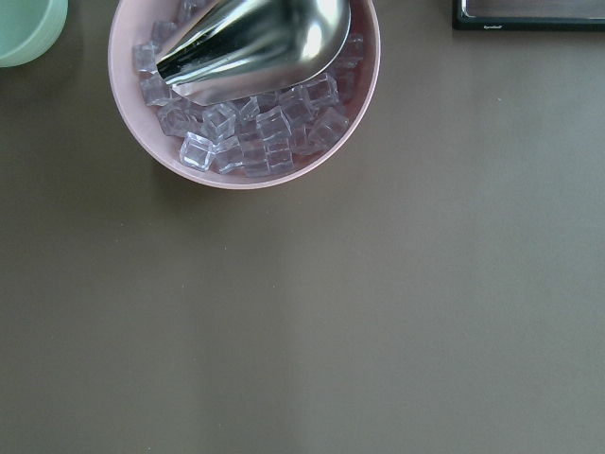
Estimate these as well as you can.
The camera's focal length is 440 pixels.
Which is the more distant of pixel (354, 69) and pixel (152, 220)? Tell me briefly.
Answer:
In this photo, of pixel (354, 69) and pixel (152, 220), the more distant one is pixel (152, 220).
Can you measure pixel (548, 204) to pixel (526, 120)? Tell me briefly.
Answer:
The direct distance between pixel (548, 204) and pixel (526, 120) works out to 3.2 inches.
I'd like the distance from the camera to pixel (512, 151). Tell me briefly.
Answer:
Measured from the camera, pixel (512, 151) is 16.0 inches away.
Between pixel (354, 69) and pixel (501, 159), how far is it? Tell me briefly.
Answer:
The actual distance between pixel (501, 159) and pixel (354, 69) is close to 6.5 inches.
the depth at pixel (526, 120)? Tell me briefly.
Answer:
In this image, the depth of pixel (526, 120) is roughly 16.0 inches.
